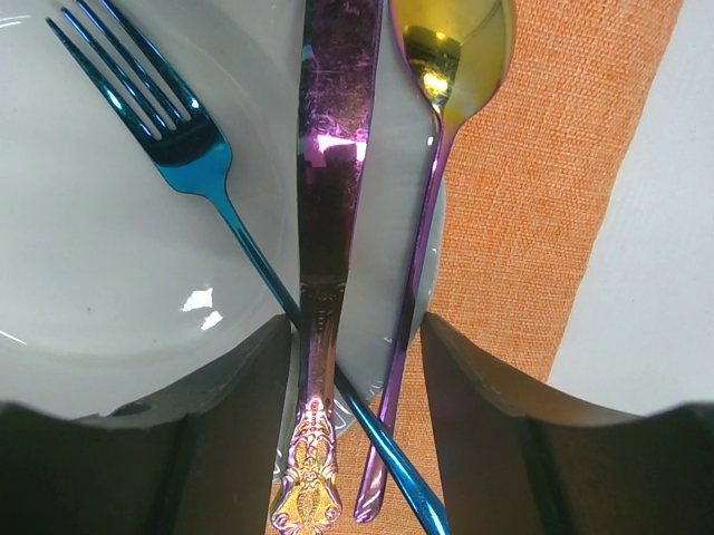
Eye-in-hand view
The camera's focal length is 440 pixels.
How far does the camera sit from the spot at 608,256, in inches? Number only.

8.0

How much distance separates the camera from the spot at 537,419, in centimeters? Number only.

6.3

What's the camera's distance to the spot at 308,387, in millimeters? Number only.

136

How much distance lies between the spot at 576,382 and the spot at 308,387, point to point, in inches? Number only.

6.4

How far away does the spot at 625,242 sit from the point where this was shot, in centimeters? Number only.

20.6

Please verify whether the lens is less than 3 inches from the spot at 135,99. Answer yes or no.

no

